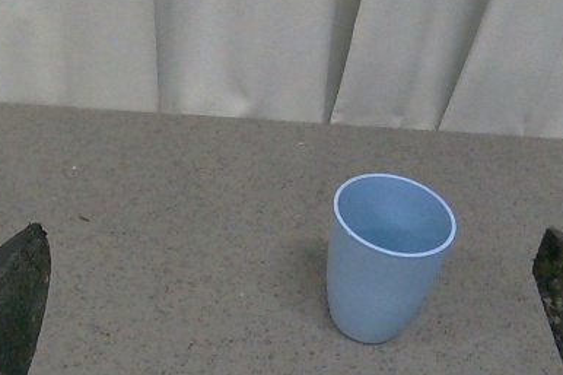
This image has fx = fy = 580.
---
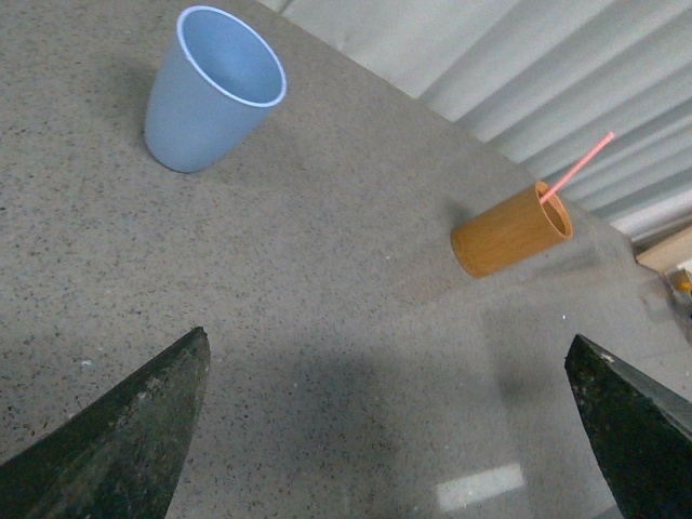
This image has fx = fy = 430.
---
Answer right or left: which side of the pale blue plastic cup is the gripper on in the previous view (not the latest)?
left

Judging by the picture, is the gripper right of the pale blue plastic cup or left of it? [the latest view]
right

